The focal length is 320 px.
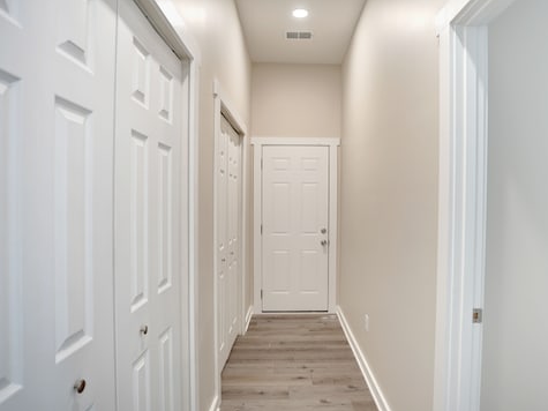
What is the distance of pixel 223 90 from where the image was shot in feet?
7.35

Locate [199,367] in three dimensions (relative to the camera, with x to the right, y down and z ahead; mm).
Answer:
(-374, 820, 1666)

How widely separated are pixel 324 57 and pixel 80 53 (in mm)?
3199

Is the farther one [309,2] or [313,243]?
[313,243]

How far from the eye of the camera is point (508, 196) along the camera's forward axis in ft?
4.30

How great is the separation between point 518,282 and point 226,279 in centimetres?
198

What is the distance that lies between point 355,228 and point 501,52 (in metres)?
1.80

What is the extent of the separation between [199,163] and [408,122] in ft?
3.51

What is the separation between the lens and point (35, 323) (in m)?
0.68

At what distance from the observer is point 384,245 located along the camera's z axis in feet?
6.49

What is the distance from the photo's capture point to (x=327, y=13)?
276cm

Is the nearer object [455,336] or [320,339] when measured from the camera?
[455,336]

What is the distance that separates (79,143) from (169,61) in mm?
715

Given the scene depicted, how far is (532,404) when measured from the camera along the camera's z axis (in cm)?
135

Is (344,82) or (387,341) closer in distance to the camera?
(387,341)

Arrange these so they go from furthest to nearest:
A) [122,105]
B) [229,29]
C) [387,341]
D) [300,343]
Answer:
[300,343] → [229,29] → [387,341] → [122,105]

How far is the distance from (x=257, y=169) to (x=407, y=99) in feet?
7.54

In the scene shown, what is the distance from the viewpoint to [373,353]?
223 centimetres

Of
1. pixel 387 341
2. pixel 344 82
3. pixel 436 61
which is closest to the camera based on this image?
pixel 436 61

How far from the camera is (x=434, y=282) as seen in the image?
1271mm

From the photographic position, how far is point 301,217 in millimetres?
3763

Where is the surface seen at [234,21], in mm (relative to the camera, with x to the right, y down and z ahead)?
(-308, -1480, 2635)

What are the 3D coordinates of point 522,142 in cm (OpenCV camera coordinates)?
(108, -27, 133)
